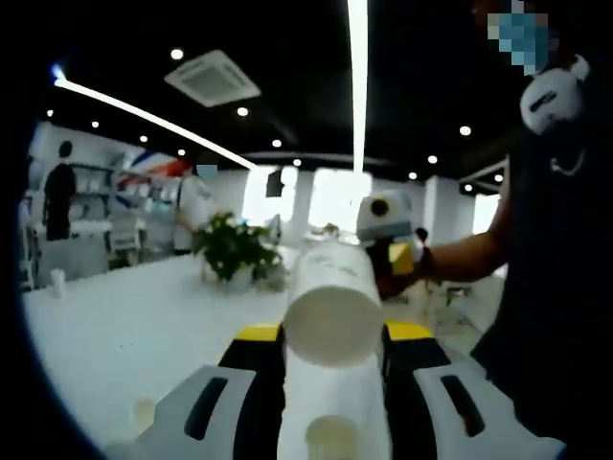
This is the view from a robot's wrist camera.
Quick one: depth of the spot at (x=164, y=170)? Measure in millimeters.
3763

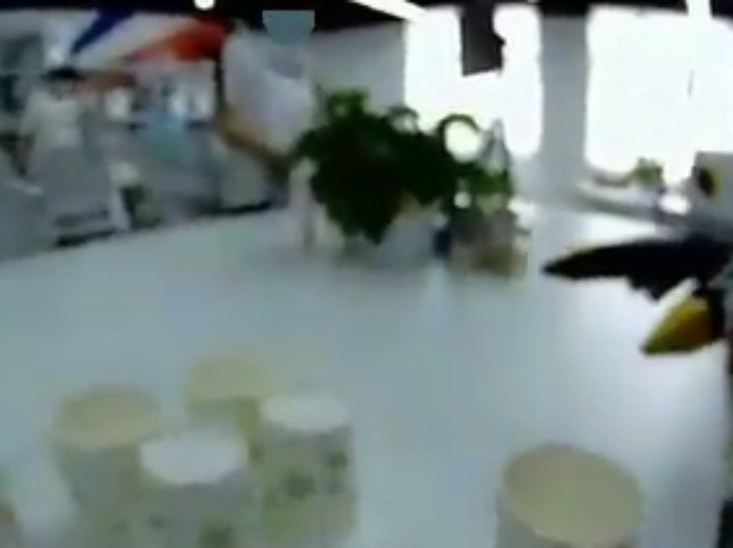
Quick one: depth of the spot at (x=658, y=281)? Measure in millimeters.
383

